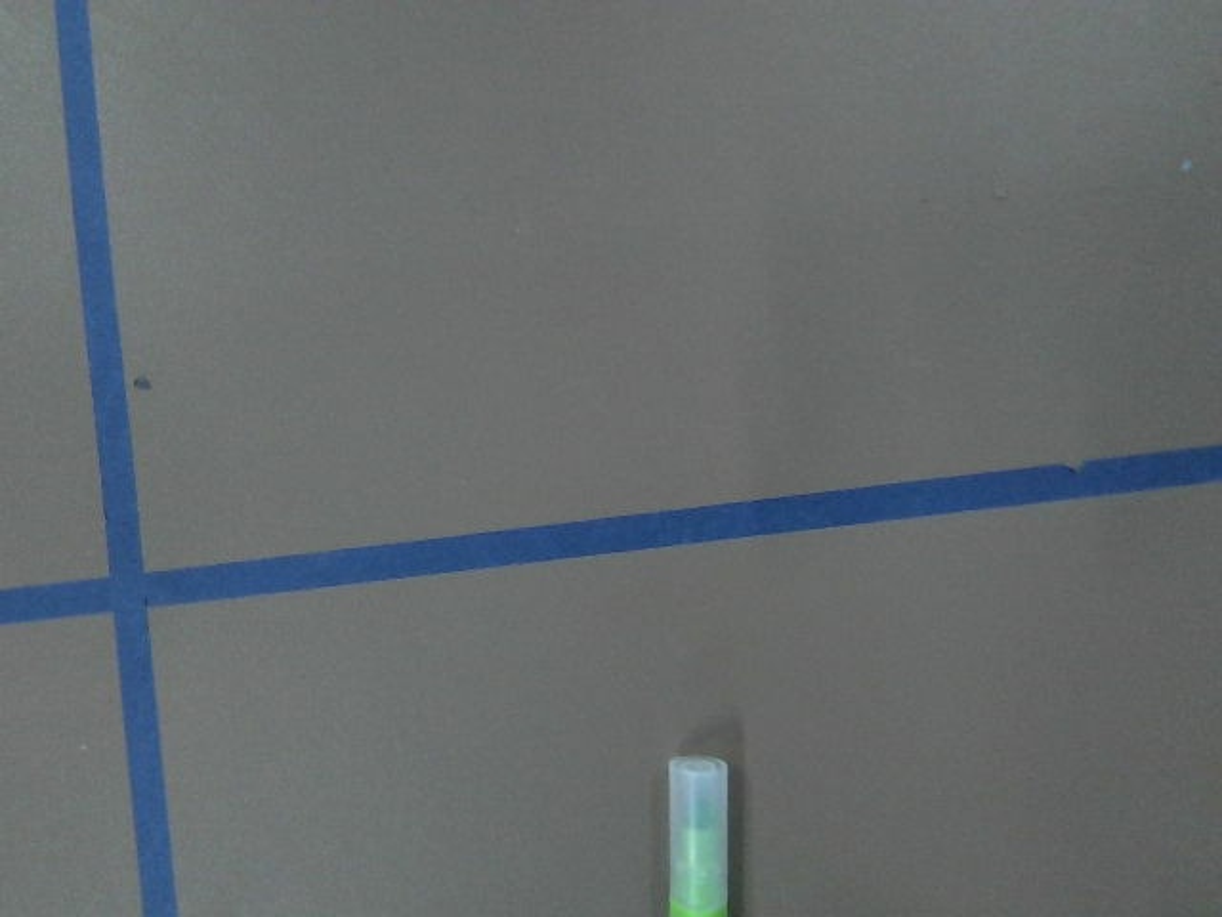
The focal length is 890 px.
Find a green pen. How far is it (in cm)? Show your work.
Location: (697, 778)
Endpoints: (671, 836), (726, 836)
Size in pixels = 726 − 671 = 55 px
Real size ≈ 1.5 cm
Distance from the camera = focal length × real size ÷ size in pixels = 890 × 1.5 ÷ 55 = 24.3 cm
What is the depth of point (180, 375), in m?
0.255
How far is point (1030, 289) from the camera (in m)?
0.247
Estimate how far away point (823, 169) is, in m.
0.250
